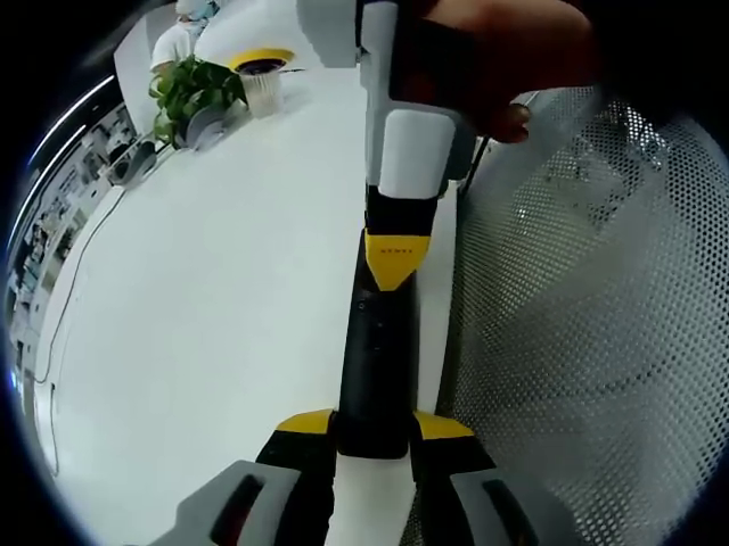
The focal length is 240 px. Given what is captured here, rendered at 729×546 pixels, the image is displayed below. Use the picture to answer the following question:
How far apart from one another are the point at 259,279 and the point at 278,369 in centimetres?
7.3

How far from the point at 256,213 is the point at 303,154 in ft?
0.378

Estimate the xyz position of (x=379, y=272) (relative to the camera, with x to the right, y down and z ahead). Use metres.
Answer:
(0.002, -0.009, 0.115)

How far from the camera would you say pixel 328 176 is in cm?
23.0

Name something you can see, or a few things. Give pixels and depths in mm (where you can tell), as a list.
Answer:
- white table (205, 296): 163 mm
- thin cable (70, 294)
- green plant (194, 91)
- long black remote control (371, 353): 126 mm
- yellow lid (261, 55)

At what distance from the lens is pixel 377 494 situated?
3.82 inches

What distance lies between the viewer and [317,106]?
1.227 feet

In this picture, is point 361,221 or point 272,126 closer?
point 361,221

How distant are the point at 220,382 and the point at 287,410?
0.054 m

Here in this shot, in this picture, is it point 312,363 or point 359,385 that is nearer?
point 359,385

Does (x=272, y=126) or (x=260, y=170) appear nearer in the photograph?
(x=260, y=170)

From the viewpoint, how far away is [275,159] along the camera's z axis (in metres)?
0.260

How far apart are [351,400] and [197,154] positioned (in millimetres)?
518

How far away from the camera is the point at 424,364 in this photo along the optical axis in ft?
0.440

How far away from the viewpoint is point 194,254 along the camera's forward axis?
18.6 cm

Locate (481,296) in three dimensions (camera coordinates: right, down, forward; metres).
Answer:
(0.070, 0.004, 0.150)

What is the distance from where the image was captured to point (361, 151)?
0.256m

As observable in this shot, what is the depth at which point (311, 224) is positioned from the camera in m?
0.195
